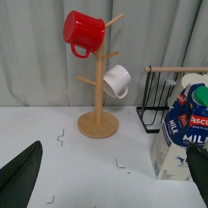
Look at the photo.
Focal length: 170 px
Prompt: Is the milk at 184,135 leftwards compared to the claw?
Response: no

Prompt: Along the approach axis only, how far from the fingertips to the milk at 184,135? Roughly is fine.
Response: 15 centimetres

